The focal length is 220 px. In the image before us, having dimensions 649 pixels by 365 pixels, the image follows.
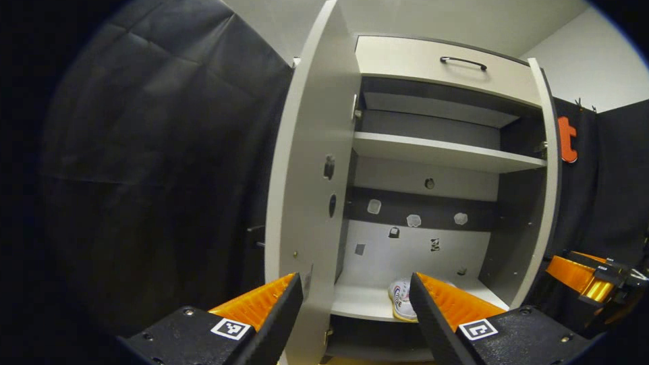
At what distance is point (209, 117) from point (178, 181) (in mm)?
241

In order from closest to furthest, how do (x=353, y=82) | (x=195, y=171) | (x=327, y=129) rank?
(x=327, y=129), (x=353, y=82), (x=195, y=171)

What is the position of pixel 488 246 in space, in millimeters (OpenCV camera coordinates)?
(549, 256, 549)

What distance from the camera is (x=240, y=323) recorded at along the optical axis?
0.237 ft

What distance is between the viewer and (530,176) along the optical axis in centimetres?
36.7

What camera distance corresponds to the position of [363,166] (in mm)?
677

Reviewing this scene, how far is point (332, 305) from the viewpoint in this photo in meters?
0.449

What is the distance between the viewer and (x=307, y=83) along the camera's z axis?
0.609 ft

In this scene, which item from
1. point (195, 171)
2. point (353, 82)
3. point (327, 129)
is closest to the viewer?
point (327, 129)

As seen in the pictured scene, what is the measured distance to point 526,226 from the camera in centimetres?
35.7

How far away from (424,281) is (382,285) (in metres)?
0.548

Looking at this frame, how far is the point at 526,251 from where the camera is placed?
0.329 m

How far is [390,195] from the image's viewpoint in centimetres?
65.6

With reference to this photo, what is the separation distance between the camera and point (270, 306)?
10.0 cm

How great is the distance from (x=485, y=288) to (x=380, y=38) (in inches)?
34.92

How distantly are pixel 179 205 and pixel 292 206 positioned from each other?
1.664 feet

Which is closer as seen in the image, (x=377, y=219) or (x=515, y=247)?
(x=515, y=247)

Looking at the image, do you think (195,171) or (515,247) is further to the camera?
(195,171)

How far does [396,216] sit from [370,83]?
452 millimetres

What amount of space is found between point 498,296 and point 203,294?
3.106 feet

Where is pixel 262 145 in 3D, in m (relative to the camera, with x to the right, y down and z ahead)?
(-0.271, -0.180, 0.899)

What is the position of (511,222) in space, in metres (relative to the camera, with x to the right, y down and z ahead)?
(0.530, 0.138, 0.440)

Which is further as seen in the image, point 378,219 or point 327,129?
point 378,219
